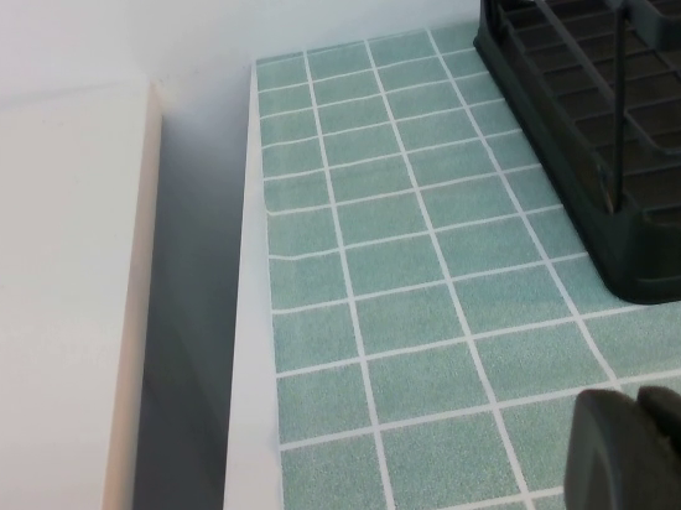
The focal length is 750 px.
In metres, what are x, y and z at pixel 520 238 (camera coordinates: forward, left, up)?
(0.392, -0.094, 0.009)

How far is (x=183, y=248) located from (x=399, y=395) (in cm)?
44.6

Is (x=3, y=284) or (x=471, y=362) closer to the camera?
(x=471, y=362)

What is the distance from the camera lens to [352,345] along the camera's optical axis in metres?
0.352

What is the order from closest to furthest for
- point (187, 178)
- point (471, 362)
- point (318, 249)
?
point (471, 362) < point (318, 249) < point (187, 178)

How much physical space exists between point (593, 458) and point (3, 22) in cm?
60.1

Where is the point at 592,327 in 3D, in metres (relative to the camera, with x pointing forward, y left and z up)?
(0.337, -0.112, -0.032)

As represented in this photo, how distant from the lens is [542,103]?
17.48 inches

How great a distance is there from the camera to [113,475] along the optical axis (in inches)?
12.86

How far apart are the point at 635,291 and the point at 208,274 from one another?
1.598ft

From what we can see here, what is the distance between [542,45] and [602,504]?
0.480 meters

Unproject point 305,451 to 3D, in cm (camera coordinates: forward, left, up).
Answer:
(31.1, 1.5, -8.1)

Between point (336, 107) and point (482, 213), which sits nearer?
point (482, 213)

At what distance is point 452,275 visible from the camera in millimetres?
378

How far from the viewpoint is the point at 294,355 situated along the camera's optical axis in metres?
0.354

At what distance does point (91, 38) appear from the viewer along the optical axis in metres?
0.597

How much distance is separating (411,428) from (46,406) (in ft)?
0.576

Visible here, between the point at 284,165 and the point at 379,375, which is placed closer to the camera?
the point at 379,375

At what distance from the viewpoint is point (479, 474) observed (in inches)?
11.41

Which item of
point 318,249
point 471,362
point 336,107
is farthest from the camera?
point 336,107

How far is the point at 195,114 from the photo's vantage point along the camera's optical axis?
25.35 inches

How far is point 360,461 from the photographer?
11.93 inches

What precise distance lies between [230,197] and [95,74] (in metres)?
0.158
